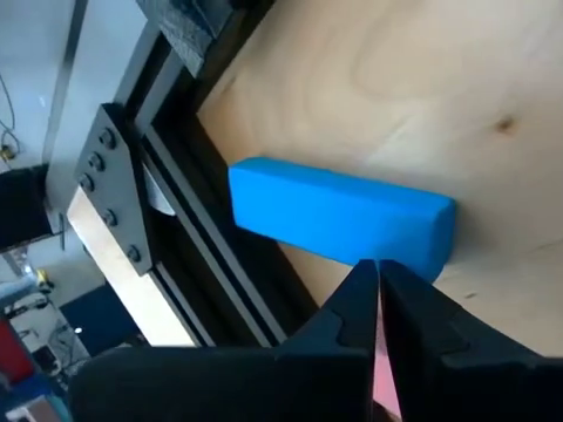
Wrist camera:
For the blue block at pixel (x=355, y=218), the width is 2.7 centimeters.
The actual distance between the black frame rail at pixel (x=219, y=270) and the blue block at pixel (x=355, y=218) is close to 7.1 centimeters.
Measured from the camera, the closer of the black frame rail at pixel (x=219, y=270) and the blue block at pixel (x=355, y=218) is the blue block.
